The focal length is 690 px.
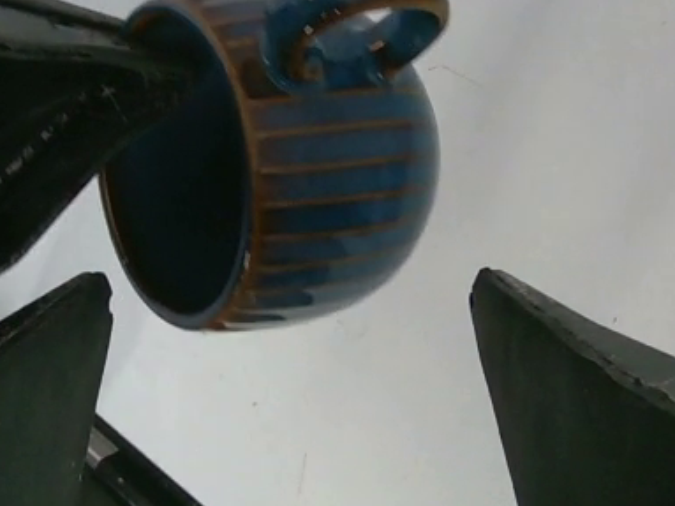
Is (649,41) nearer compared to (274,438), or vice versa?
(649,41)

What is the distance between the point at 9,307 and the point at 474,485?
344mm

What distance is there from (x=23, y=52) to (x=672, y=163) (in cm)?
30.8

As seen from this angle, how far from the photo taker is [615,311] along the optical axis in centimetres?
35.4

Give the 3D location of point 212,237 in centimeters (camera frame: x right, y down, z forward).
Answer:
(-3.5, -0.5, 19.1)

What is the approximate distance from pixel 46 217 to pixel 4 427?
78mm

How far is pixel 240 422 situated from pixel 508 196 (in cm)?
21.1

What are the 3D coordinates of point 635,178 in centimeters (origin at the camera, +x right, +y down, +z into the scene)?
(14.7, -3.7, 34.8)

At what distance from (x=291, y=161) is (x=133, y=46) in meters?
0.060

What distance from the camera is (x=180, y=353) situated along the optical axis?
0.445m

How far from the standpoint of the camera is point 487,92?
371mm

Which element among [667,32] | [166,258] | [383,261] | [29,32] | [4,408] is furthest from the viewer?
[667,32]

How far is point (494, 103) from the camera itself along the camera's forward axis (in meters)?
0.370

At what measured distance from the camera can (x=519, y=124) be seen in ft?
1.200

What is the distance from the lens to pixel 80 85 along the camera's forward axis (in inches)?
6.15

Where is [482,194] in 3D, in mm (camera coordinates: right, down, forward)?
(77, -32, 374)

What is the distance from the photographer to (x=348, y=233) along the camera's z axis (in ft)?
0.495

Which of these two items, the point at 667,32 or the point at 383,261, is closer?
the point at 383,261

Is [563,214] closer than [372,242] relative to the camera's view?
No

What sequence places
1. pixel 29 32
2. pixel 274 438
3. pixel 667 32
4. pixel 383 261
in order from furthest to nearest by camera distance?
pixel 274 438 → pixel 667 32 → pixel 383 261 → pixel 29 32

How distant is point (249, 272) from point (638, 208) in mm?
264

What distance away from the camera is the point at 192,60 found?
183 millimetres

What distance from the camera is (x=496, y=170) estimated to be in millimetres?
371
